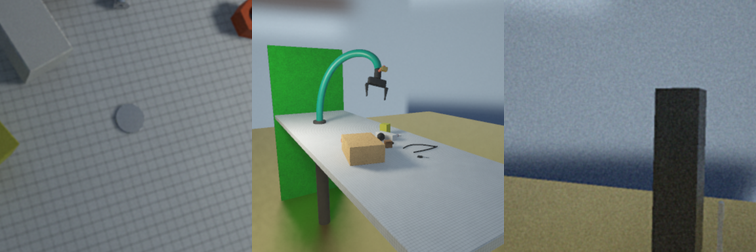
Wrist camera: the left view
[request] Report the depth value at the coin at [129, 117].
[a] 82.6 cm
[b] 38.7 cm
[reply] b
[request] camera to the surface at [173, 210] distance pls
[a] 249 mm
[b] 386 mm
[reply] b
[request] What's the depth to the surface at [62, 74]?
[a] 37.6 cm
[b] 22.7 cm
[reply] a
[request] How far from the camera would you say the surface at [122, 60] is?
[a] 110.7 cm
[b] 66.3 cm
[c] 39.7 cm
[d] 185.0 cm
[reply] c
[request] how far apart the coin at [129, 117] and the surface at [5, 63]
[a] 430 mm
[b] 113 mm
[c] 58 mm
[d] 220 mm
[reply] b
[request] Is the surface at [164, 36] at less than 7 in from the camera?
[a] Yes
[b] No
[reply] b
